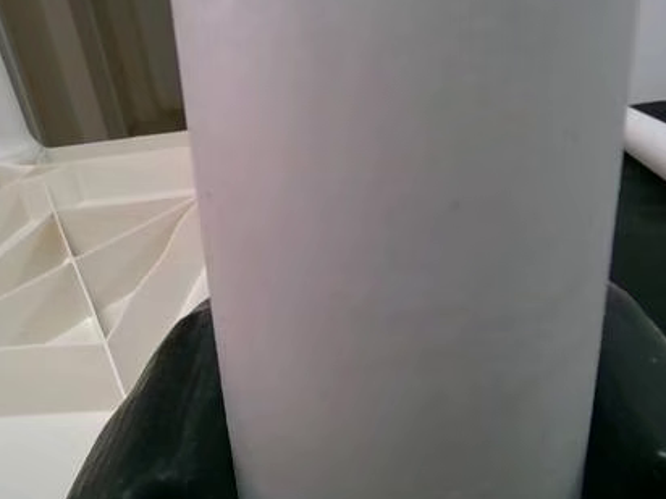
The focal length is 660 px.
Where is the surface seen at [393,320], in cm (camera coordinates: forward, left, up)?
(5.3, -0.5, -0.6)

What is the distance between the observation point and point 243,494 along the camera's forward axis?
6.4 cm

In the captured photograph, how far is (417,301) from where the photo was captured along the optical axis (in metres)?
0.052

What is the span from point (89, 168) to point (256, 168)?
17.33 inches

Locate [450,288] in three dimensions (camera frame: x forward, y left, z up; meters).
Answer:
(0.052, -0.009, -0.003)

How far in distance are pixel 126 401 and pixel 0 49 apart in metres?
0.551

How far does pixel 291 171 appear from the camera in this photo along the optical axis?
0.173 feet

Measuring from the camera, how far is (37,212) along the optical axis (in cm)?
43.1

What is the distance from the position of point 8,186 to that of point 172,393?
0.433 m

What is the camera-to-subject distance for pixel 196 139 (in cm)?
5.9

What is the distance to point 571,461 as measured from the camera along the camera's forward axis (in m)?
0.059

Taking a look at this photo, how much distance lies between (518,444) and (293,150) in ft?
0.102

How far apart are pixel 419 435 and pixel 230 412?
1.9 cm

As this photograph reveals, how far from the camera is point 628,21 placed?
0.183ft

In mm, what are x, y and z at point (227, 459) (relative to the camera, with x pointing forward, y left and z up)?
(62, 10, -20)

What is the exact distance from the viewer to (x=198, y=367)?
67 millimetres

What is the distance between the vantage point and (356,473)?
5.6 centimetres

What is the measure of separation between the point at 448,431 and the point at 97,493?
3.0 centimetres
